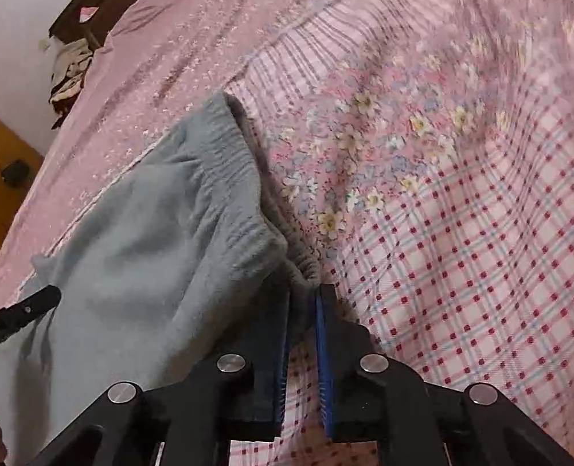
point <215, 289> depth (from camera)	0.128 m
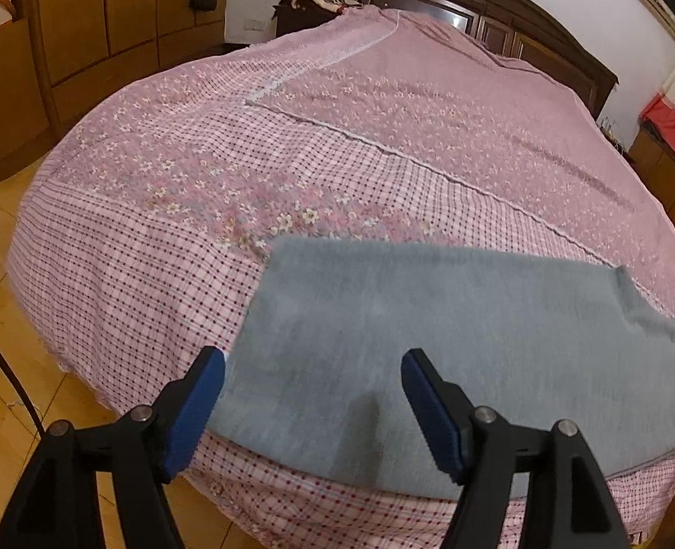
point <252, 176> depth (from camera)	0.249 m
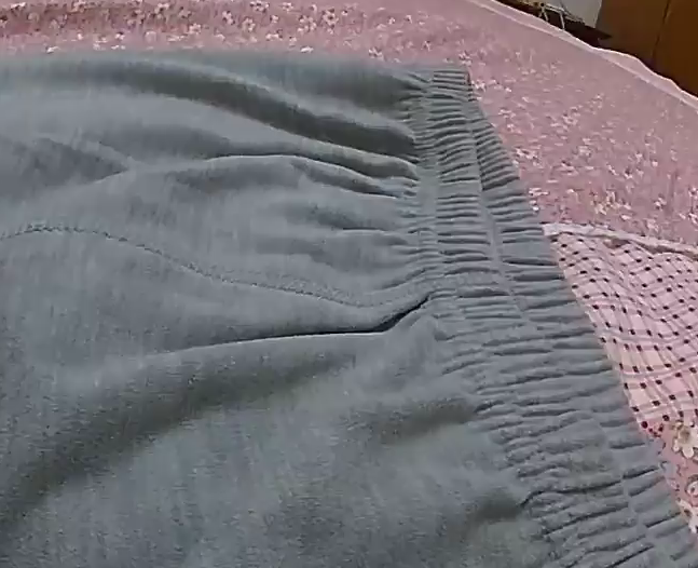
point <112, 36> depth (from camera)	0.357 m
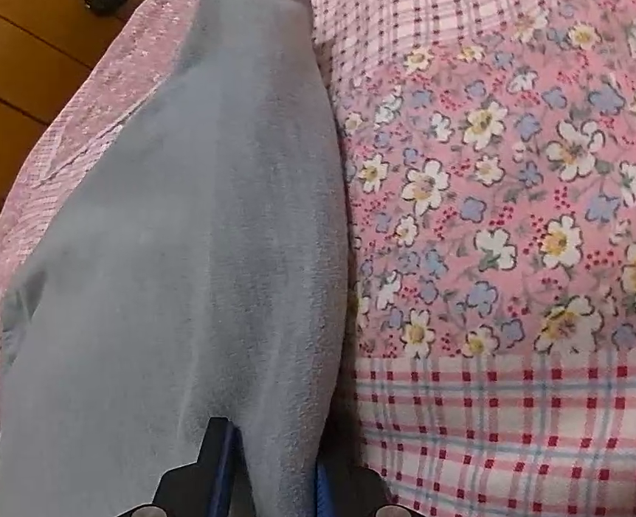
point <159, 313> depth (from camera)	0.134 m
